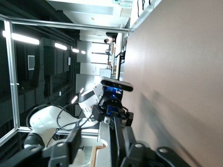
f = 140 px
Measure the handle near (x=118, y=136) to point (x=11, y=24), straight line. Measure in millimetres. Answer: 1732 mm
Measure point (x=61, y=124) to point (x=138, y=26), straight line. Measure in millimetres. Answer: 739 mm
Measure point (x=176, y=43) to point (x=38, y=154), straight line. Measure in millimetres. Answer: 380 mm
